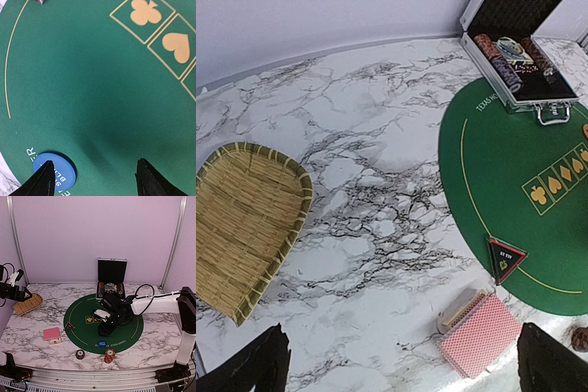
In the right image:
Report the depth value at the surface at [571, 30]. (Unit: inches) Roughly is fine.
About 25 inches.

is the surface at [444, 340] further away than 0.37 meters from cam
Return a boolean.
False

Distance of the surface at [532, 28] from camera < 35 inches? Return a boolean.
True

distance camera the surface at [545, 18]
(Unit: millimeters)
About 477 millimeters.

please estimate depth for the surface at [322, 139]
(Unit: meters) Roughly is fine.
About 0.39 meters.

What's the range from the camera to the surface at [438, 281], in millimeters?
About 332 millimeters.

